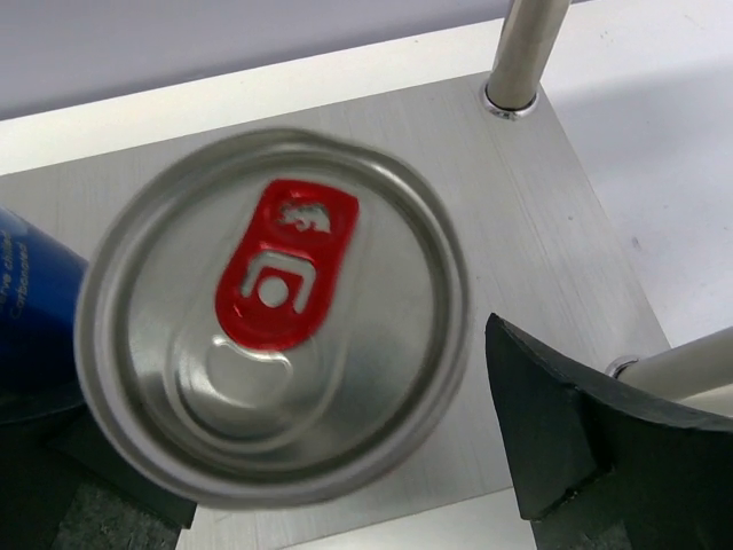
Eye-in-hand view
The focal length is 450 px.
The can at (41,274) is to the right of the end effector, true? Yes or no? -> no
